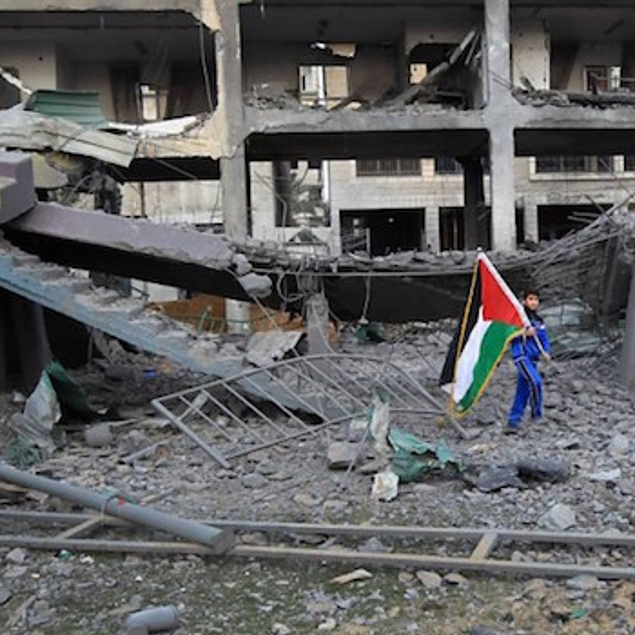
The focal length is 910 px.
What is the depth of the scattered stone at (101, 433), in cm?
957.0
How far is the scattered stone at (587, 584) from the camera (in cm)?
519.1
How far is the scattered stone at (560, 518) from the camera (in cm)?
637.9
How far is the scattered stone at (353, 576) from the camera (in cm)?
544.5
